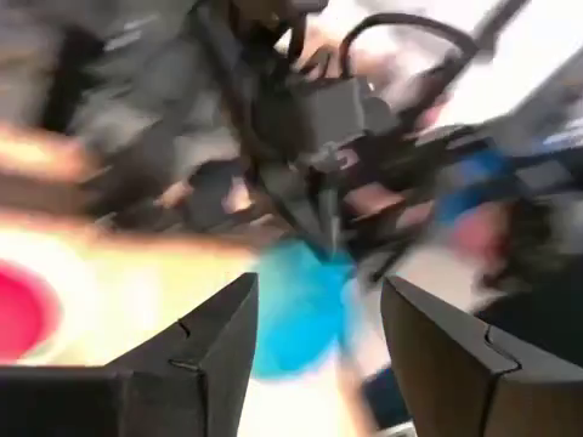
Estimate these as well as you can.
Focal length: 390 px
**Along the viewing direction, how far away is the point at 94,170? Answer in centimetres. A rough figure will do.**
~66 cm

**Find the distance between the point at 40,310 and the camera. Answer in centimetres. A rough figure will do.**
~42 cm

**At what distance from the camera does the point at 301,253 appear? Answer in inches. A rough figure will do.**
~12 in

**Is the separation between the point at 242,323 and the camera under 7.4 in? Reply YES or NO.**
YES

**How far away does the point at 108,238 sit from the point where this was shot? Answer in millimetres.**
~605 mm

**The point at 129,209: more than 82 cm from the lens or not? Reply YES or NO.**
NO

